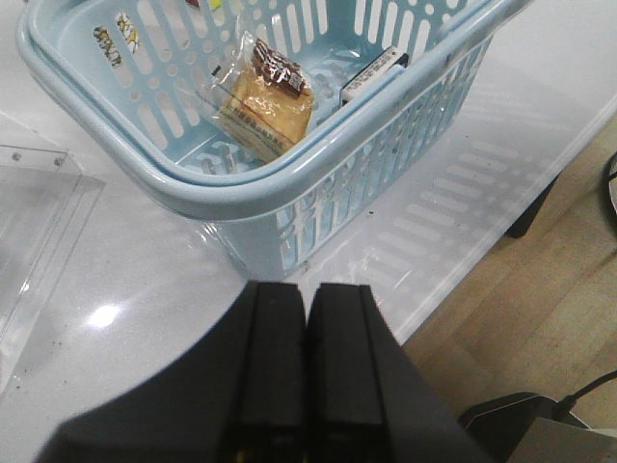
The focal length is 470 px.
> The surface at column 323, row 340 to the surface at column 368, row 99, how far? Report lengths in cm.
18.0 cm.
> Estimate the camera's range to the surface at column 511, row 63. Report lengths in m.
0.507 m.
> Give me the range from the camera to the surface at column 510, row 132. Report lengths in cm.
46.1 cm.
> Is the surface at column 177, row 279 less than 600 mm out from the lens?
Yes.
